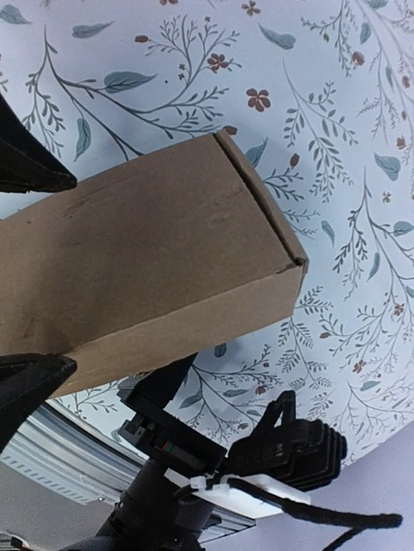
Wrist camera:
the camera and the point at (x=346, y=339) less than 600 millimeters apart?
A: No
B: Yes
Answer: B
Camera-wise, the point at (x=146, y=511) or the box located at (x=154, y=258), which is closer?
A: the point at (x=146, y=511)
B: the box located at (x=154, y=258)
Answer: B
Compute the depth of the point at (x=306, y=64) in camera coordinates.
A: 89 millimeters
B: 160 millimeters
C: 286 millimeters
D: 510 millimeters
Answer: B
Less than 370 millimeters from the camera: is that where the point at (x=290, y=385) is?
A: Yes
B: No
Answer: A
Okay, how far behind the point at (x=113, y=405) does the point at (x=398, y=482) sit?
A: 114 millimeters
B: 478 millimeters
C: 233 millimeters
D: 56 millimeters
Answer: A
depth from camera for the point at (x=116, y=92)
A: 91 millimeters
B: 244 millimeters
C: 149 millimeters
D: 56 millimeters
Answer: C
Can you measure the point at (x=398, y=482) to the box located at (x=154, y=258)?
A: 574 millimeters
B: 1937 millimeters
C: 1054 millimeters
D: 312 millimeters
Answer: A
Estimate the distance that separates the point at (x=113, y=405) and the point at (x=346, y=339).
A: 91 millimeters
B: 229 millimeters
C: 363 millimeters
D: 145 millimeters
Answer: B
